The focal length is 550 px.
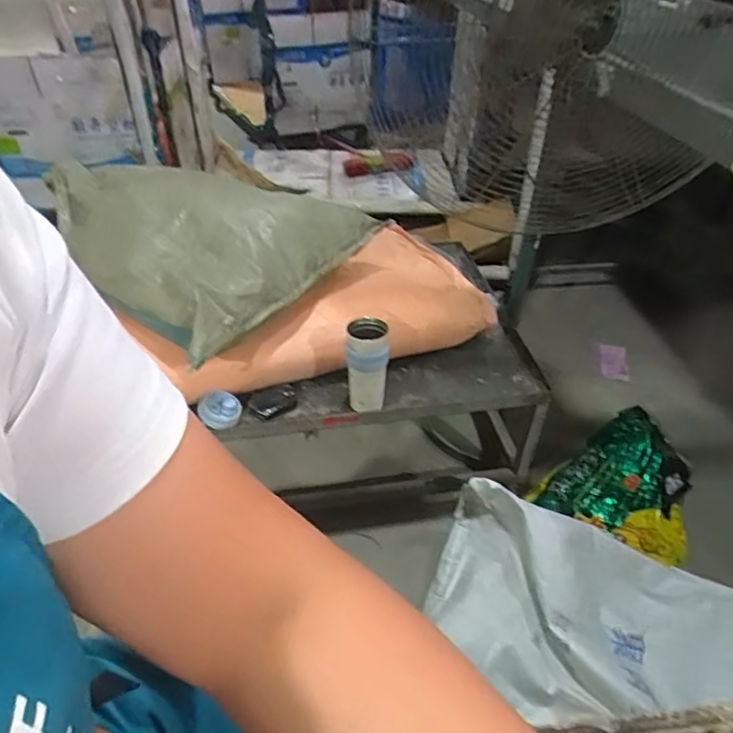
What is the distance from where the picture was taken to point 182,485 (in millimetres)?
231

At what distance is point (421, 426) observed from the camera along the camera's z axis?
62.48 inches

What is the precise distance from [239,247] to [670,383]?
1.430m

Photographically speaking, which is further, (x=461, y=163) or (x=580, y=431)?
(x=461, y=163)

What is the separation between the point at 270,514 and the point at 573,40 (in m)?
0.864

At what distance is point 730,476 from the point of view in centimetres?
145.8

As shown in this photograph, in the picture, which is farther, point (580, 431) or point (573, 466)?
point (580, 431)

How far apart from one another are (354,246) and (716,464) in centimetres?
114.4

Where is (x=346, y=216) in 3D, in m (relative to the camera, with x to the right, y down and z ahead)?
(-0.045, -0.339, 1.257)

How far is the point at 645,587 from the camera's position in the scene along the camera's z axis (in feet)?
3.950

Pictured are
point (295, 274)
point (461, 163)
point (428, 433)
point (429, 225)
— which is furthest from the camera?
point (461, 163)

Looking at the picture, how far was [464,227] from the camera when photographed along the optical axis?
2.136m

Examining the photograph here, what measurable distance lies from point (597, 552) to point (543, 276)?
1241 mm

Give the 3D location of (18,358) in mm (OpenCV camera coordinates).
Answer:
(-110, -2, 175)

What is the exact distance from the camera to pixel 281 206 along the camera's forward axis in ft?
3.788

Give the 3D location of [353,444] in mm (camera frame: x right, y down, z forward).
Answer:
(-37, 226, 1609)

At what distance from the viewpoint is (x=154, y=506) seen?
8.75 inches

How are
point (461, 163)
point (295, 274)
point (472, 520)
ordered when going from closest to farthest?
1. point (295, 274)
2. point (472, 520)
3. point (461, 163)

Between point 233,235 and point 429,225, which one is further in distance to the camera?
point 429,225

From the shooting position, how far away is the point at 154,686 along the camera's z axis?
1.364ft

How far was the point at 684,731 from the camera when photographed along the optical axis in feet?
0.933

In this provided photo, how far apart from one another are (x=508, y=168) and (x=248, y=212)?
143.7 cm

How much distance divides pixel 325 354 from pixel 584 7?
73.7 cm
